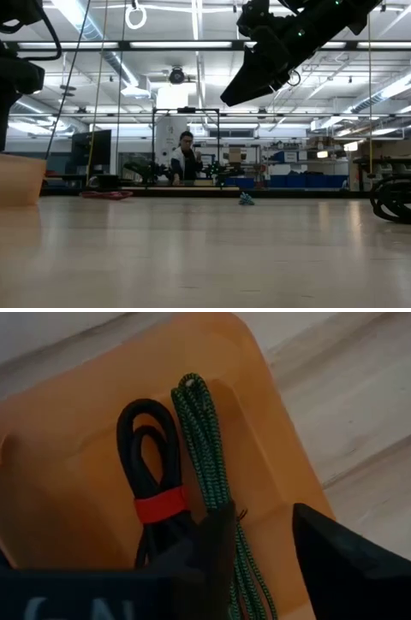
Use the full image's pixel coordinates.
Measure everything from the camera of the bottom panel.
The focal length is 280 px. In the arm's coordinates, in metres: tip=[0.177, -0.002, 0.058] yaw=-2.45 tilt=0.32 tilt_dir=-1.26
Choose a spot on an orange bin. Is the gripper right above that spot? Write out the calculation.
Orange bin: pixel (68, 457)
Spot straight below the gripper: (243, 491)
Error right in the image ≈ -0.109 m
Error up in the image ≈ 0.023 m
Image right, in the arm's axes = (cos(yaw), sin(yaw)) = (cos(-2.45), sin(-2.45)) = (-0.770, -0.638)
Image up, in the arm's axes = (-sin(yaw), cos(yaw)) = (0.638, -0.770)
Move = error right * image right + error up * image up = -0.109 * (-0.770, -0.638) + 0.023 * (0.638, -0.770) = (0.099, 0.052) m
Goal = tip + move = (0.177, -0.002) + (0.099, 0.052) = (0.276, 0.050) m
Distance to move = sqrt(0.099^2 + 0.052^2) = 0.112 m
Lined up (within 0.02 m)? 0.112 >= 0.02, so no
